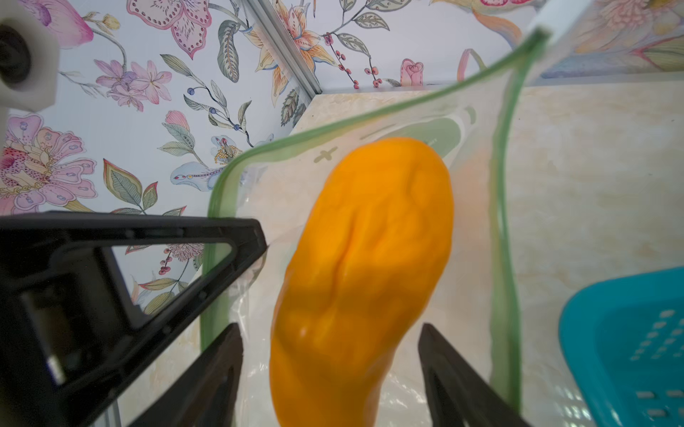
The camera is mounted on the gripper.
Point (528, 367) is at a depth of 19.9 cm.
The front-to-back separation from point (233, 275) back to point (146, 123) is 32.3 cm.
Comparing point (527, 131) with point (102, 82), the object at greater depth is point (102, 82).
